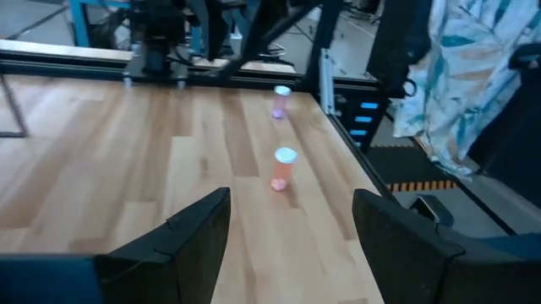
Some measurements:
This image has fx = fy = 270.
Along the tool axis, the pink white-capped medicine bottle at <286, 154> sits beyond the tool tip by 25 cm.
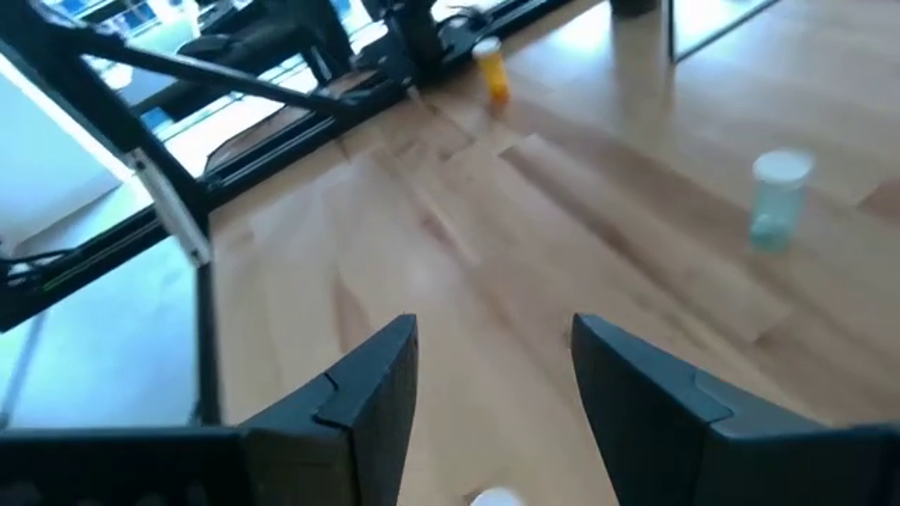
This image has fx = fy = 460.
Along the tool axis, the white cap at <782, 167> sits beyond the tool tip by 16 cm.
